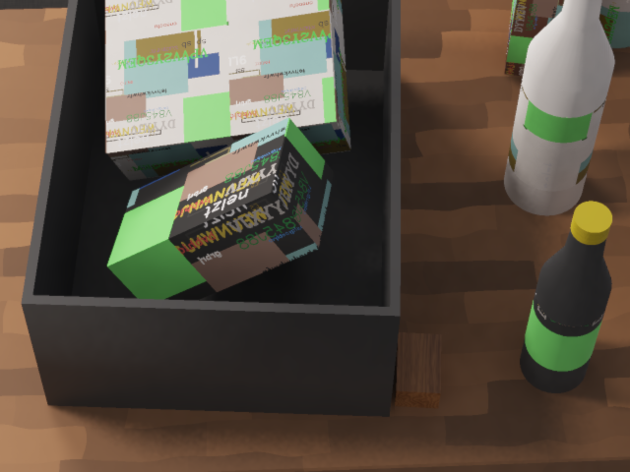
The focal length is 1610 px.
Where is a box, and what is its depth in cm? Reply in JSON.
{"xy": [224, 217], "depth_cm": 129.6}
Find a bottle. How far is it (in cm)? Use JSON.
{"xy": [569, 305], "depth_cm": 131.3}
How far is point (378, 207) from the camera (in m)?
1.54
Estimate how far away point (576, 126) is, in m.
1.43
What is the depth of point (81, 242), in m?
1.51
